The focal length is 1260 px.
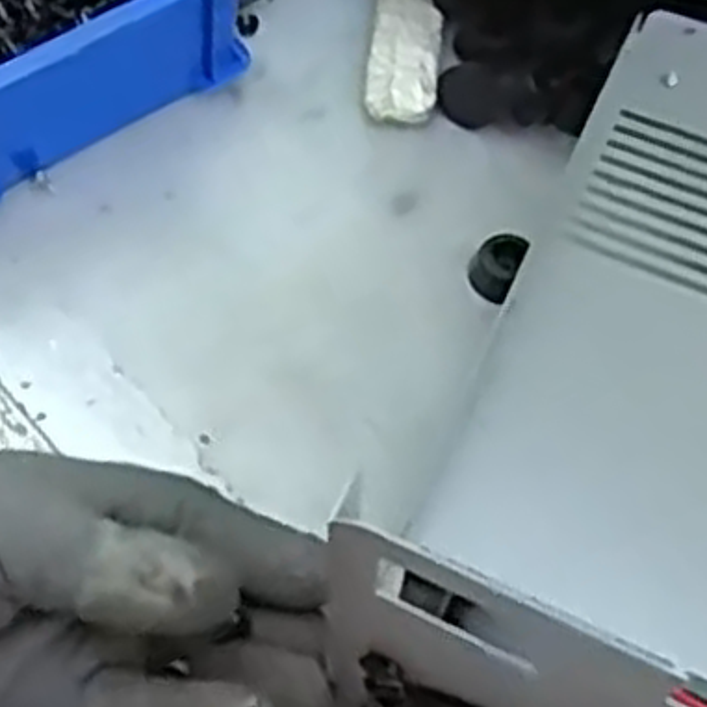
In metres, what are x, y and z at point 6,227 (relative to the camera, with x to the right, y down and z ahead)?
(-0.125, -0.045, 0.444)

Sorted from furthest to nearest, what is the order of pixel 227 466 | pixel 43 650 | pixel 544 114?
pixel 544 114 → pixel 227 466 → pixel 43 650

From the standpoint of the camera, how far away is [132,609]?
0.311m

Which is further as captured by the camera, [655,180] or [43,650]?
[655,180]

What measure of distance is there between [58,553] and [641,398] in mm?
182

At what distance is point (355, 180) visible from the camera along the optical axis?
1.520 feet

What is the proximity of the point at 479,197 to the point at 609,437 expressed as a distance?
4.62 inches

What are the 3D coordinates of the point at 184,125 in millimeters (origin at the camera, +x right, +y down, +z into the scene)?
(-64, -87, 475)

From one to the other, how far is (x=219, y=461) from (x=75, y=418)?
0.162ft

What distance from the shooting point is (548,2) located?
478 mm

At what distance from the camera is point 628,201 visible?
1.411 ft

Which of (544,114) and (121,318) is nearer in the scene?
(121,318)

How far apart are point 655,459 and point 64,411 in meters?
0.183

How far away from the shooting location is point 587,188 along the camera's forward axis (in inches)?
17.03

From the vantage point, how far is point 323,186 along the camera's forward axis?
46.0 centimetres

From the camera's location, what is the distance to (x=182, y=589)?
12.31 inches

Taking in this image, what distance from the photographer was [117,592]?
30.8 centimetres

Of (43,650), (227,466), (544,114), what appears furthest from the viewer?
(544,114)

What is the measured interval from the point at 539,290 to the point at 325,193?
0.307 feet

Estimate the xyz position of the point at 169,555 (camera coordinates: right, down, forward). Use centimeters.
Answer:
(-4.5, 4.9, 31.4)

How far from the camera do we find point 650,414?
391 mm

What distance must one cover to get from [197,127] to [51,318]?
100mm
